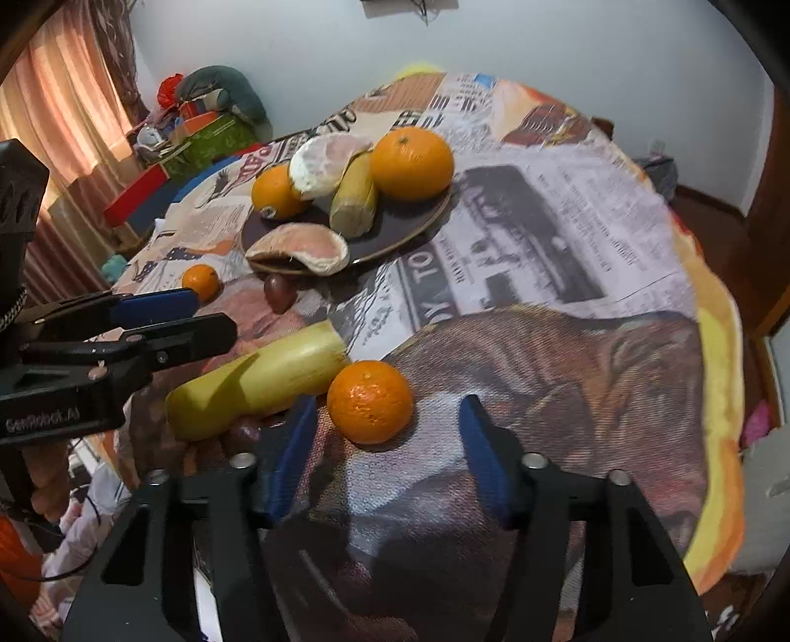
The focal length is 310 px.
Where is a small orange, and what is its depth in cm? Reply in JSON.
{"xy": [369, 400], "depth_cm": 11.9}
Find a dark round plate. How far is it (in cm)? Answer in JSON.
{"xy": [399, 221], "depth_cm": 23.3}
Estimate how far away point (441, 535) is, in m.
0.101
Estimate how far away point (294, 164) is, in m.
0.221
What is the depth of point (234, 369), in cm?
14.2
